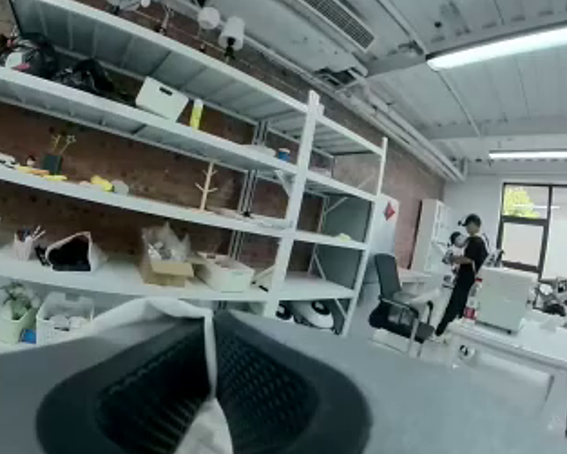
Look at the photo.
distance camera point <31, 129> 44.7 inches.
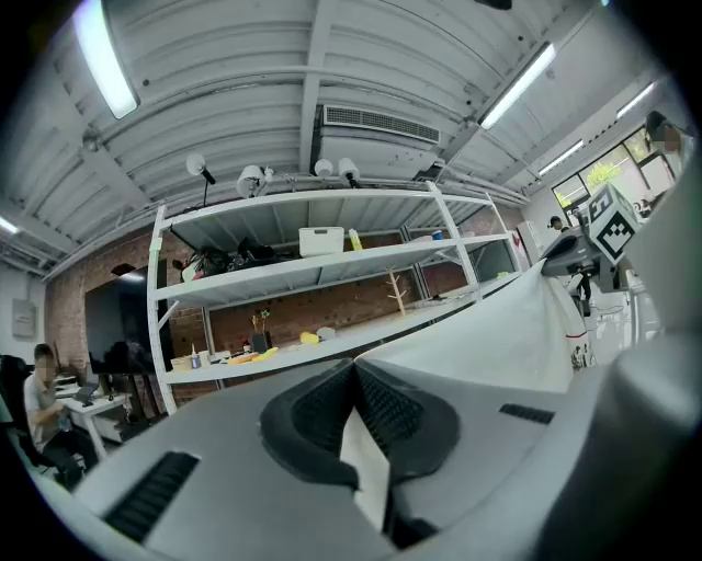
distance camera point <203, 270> 27.5 inches.
